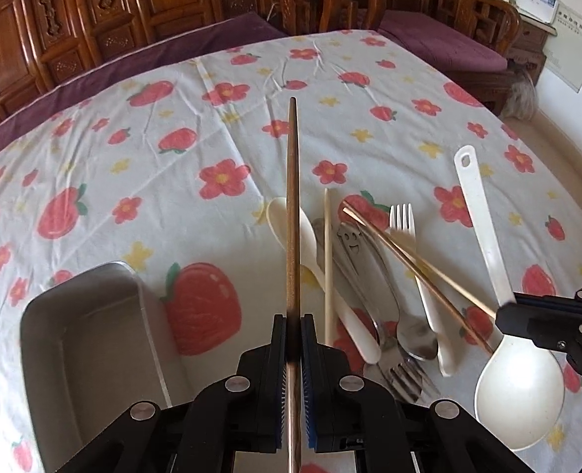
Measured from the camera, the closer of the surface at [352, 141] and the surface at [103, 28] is the surface at [352, 141].
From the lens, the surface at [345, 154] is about 323 mm away.
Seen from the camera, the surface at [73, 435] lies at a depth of 160 mm.
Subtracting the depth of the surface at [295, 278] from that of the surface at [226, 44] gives 647 mm.
